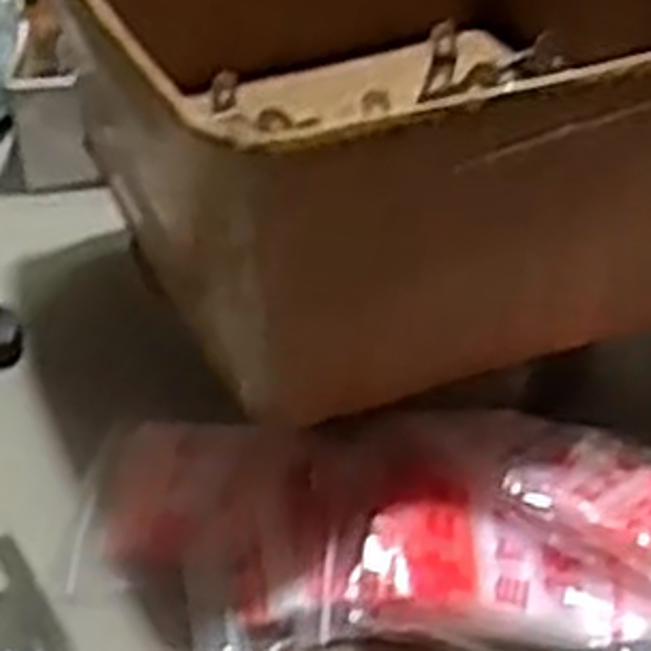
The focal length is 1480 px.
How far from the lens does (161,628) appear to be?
566 mm

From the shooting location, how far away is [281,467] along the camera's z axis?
601 mm

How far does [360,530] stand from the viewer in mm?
557

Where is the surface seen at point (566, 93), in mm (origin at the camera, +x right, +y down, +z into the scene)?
(83, -80, 516)

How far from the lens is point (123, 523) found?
60.1cm

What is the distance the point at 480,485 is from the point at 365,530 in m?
0.053

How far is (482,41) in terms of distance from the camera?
799 mm

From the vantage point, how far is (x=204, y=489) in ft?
1.982

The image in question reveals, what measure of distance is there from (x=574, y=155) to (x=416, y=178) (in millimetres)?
59

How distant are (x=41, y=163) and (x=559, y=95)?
426 mm

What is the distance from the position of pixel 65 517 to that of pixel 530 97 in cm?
26.3

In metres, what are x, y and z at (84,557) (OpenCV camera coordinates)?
(-0.099, 0.095, 0.598)

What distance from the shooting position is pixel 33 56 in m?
0.919

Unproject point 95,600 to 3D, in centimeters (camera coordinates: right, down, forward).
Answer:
(-9.2, 11.0, 58.2)

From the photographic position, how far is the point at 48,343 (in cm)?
74.1

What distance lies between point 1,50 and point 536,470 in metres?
0.498

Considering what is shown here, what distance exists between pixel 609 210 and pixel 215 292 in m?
0.149

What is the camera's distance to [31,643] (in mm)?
559
